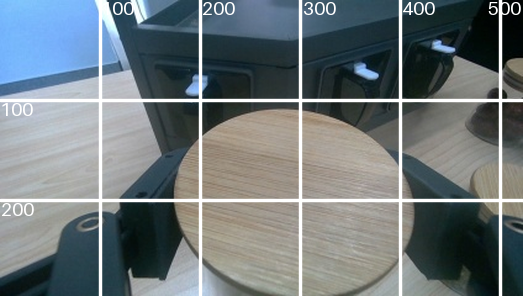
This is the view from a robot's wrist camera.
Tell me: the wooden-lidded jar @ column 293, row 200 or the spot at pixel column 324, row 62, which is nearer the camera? That would be the wooden-lidded jar @ column 293, row 200.
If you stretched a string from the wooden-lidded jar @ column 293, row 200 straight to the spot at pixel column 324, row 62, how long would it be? 17.3 cm
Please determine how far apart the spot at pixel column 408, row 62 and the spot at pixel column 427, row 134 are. About 12.6 cm, straight-line.
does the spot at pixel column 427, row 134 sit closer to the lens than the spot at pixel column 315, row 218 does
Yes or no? no
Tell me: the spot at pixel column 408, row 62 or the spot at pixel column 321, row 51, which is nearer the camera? the spot at pixel column 321, row 51
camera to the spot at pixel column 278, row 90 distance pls It's roughly 21.0 cm from the lens.
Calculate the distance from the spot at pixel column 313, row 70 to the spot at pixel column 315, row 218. Somewhere around 17.1 cm.
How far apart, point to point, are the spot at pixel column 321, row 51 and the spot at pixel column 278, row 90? They're about 4.4 cm apart.
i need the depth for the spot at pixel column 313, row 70 Close to 21.0 cm.
